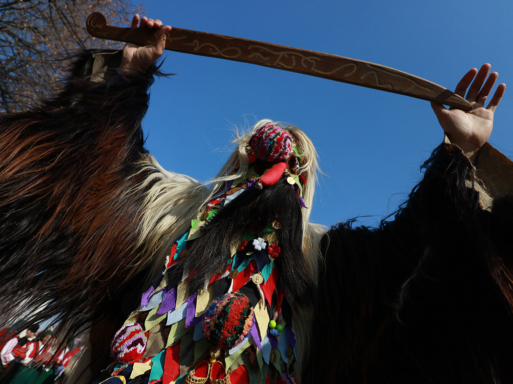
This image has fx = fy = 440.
camera depth of the carved wooden sabre (inches): 37.9
the purple ribbon at [191, 309]–the red knitted pompom at [271, 143] distance (inches): 13.9
camera range to the red knitted pompom at [271, 143] (inches): 34.7
the multicolored pompom at [228, 320] depth (from camera) (inches): 28.5
the surface at [315, 313] depth (inches): 33.1
range to the surface at [480, 204] (inches): 30.5
